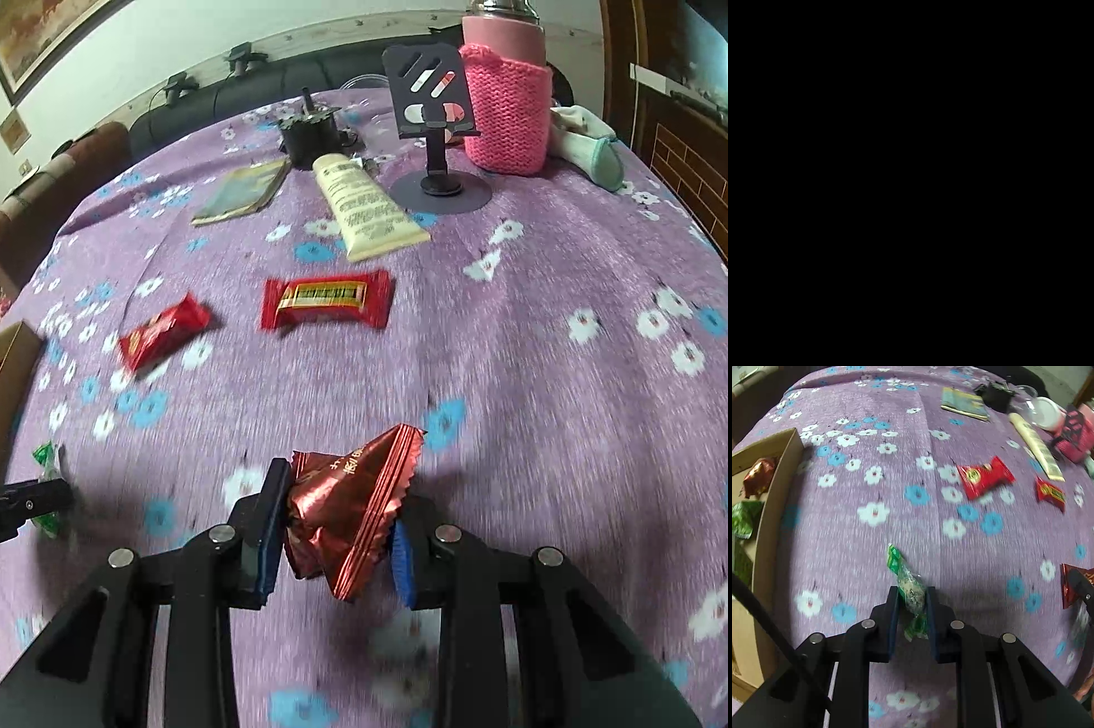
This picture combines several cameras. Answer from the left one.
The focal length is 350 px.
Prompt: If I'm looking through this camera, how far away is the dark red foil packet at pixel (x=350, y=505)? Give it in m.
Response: 0.089m

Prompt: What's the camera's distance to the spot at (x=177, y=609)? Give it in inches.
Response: 1.8in

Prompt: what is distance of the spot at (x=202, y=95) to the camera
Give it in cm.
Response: 96.3cm

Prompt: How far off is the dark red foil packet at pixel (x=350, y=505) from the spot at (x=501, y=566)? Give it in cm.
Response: 4.4cm

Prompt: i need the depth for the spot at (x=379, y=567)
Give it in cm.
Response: 10.9cm

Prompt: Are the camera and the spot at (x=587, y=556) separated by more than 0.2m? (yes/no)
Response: no

